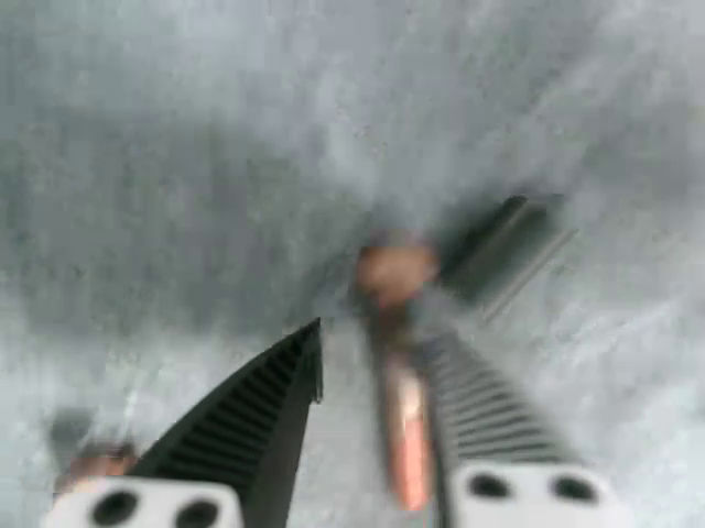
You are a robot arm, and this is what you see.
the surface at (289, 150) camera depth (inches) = 4.7
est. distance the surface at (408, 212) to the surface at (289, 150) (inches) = 1.3
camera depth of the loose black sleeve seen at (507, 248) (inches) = 5.0
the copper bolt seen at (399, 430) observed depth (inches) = 5.1
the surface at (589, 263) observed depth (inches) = 5.3
